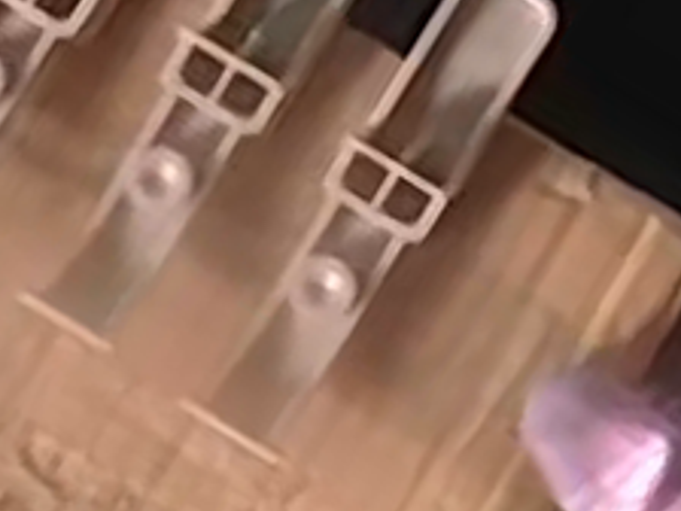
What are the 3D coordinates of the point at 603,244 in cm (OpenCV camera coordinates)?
(5.0, -0.2, 35.3)

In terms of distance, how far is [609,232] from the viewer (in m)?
0.353

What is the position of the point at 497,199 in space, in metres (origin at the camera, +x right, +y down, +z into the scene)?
(0.030, -0.011, 0.356)

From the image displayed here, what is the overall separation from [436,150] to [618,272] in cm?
4.1

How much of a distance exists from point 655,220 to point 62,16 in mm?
116

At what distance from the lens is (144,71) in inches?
14.52

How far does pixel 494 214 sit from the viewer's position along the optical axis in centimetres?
35.5

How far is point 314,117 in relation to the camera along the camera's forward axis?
36.5 cm

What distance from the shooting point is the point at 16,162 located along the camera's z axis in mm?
373

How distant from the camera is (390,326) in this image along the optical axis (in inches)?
13.92

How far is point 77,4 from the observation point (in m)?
0.355

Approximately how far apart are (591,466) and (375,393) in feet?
0.144

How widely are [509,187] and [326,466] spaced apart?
63 millimetres

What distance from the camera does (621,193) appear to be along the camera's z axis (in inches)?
13.95

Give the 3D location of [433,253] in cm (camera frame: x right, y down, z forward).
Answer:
(1.7, 0.0, 35.5)

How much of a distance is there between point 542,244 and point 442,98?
33mm

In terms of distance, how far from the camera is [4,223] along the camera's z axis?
14.65 inches
